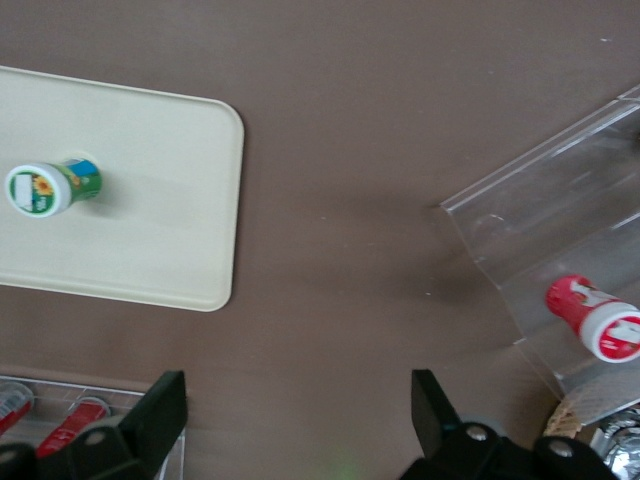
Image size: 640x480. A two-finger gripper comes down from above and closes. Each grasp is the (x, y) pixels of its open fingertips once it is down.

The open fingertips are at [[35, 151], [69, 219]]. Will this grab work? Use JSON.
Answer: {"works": true}

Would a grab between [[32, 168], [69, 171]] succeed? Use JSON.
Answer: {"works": false, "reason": "too_narrow"}

